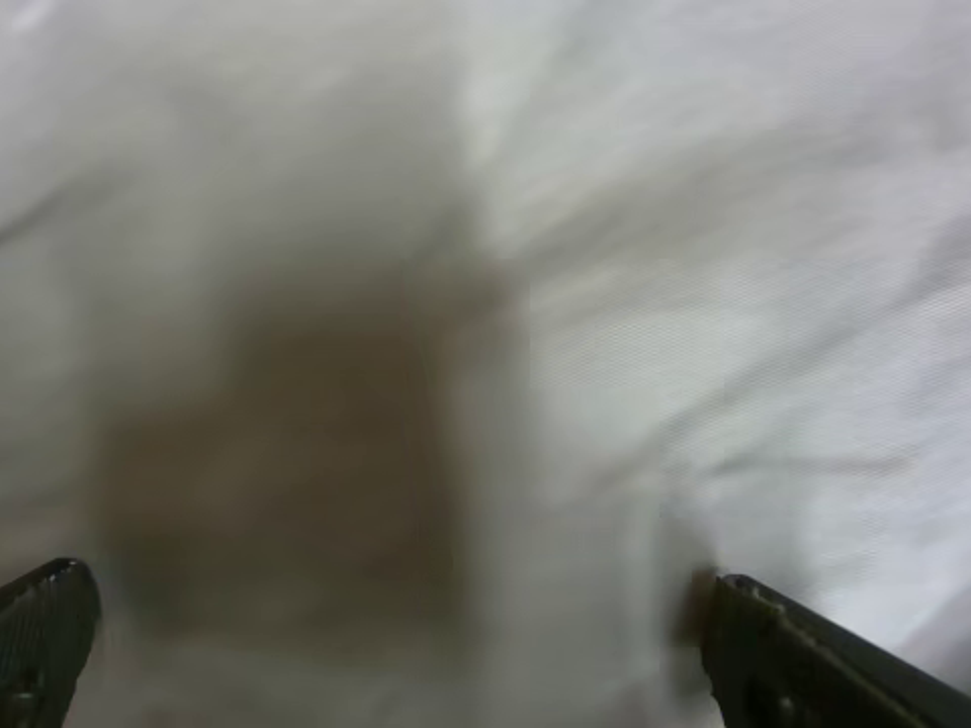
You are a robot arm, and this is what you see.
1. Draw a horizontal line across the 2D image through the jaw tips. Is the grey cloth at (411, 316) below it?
No.
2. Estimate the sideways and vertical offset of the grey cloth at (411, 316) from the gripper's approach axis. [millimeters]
Move the gripper 2 mm right and 35 mm up.
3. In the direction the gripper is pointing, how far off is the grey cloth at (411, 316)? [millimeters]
22 mm along the approach axis.
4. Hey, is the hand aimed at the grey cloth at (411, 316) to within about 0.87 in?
No.
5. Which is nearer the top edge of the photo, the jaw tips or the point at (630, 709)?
The jaw tips are nearer the top of the photo than the point at (630, 709).
